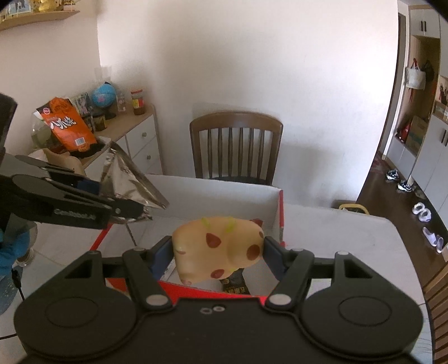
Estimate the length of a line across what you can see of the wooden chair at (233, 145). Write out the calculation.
True size ≈ 43.8 cm
Edges: (191, 141), (279, 150)
Size in pixels = √((279 − 191)² + (150 − 141)²) = 88 px
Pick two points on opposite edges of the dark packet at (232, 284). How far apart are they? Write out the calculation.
True size ≈ 3.8 cm
Edges: (221, 288), (245, 281)
Size in pixels = √((245 − 221)² + (288 − 281)²) = 25 px
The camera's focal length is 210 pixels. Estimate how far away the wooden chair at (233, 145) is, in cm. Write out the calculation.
Depth = focal length × true size ÷ size in pixels = 210 × 43.8 ÷ 88 = 104.5 cm
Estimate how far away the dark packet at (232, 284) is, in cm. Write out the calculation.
Depth = focal length × true size ÷ size in pixels = 210 × 3.8 ÷ 25 = 31.9 cm
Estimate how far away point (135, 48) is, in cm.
83.7
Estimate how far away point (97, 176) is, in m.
0.67
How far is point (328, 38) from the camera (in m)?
0.66
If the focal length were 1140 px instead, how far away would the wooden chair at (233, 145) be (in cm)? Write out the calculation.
Depth = focal length × true size ÷ size in pixels = 1140 × 43.8 ÷ 88 = 567.4 cm
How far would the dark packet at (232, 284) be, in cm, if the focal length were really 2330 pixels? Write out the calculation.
Depth = focal length × true size ÷ size in pixels = 2330 × 3.8 ÷ 25 = 354.2 cm
